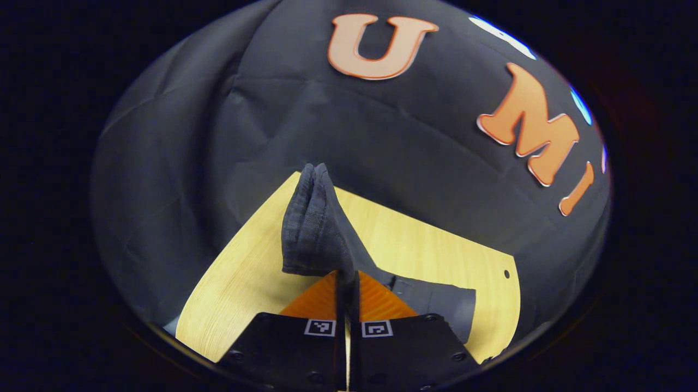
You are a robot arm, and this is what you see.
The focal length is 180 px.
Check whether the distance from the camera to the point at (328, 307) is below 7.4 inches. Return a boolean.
True

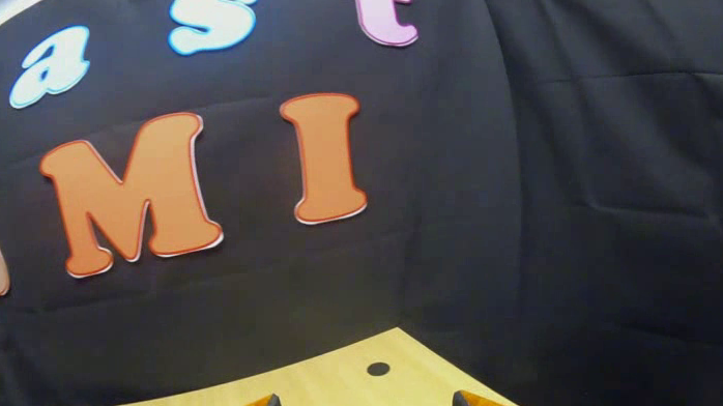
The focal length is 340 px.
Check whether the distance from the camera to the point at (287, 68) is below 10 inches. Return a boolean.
False

